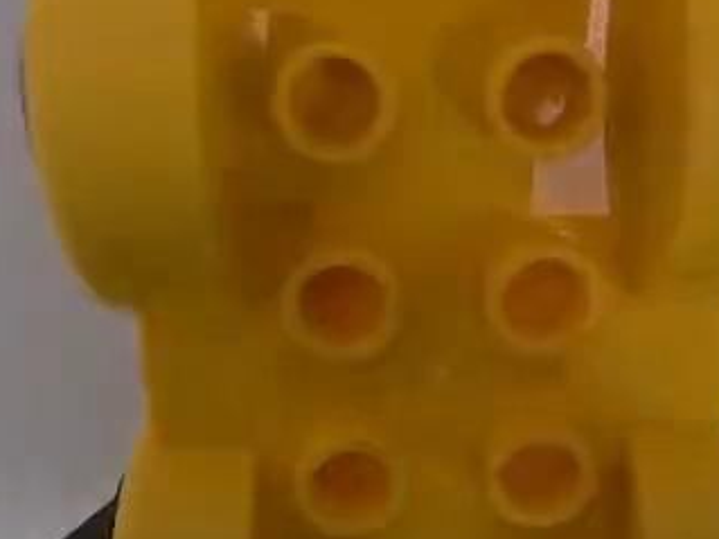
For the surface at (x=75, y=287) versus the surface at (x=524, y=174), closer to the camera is the surface at (x=524, y=174).
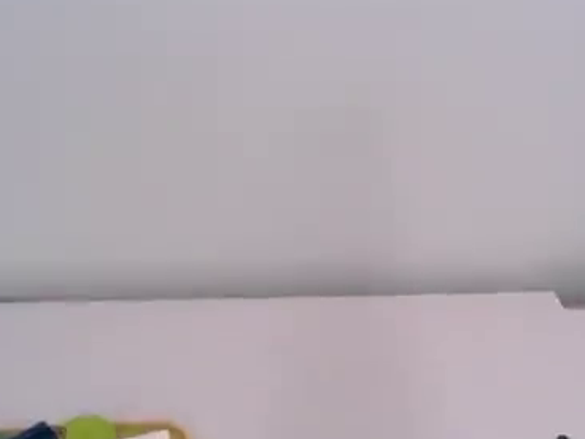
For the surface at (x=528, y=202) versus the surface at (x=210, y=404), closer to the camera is the surface at (x=210, y=404).
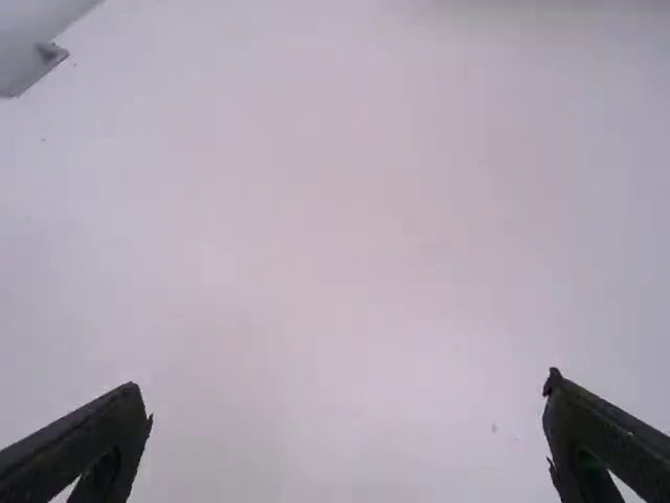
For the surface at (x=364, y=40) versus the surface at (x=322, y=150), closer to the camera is the surface at (x=322, y=150).
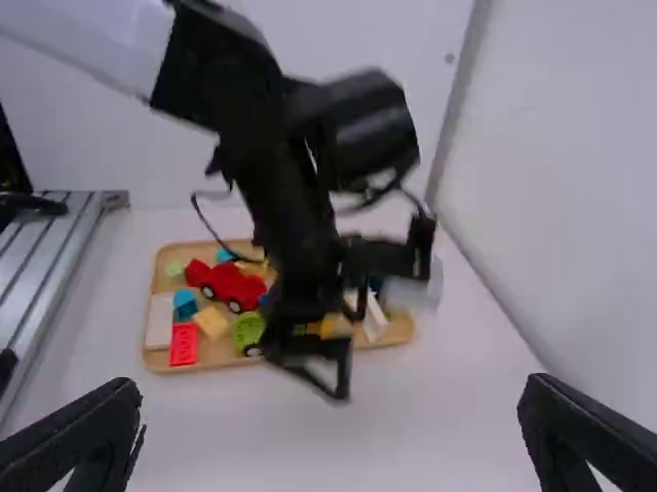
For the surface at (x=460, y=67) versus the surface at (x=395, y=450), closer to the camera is the surface at (x=395, y=450).
